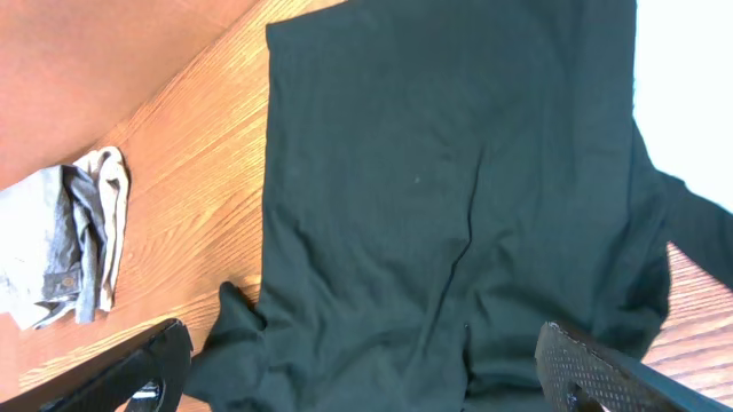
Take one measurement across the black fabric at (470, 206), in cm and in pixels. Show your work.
True span: about 41.9 cm
Edges: (263, 206), (665, 206)
Span in the image = 665 - 263 = 402 px
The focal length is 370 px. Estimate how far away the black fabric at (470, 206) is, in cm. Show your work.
Depth = focal length * true span / span in the image = 370 * 41.9 / 402 = 38.6 cm
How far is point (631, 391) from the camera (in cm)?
6.3
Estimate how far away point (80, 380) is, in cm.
6.1
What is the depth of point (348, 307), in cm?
41.6
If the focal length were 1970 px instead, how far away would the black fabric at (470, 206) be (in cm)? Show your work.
Depth = focal length * true span / span in the image = 1970 * 41.9 / 402 = 205.3 cm
